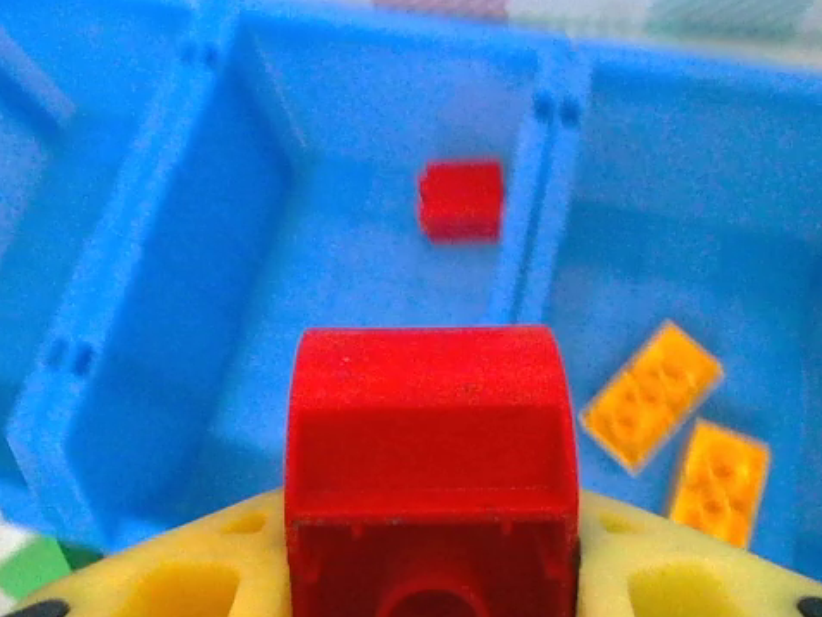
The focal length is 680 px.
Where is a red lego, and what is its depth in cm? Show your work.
Location: (431, 445)
Endpoints: (285, 505), (578, 505)
Size in the image = 578 - 285 = 293 px
Physical size ≈ 3.0 cm
Distance from the camera = focal length * physical size / size in the image = 680 * 3.0 / 293 = 7.0 cm
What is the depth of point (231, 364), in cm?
34.8
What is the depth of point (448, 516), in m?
0.069
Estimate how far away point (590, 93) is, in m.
0.283
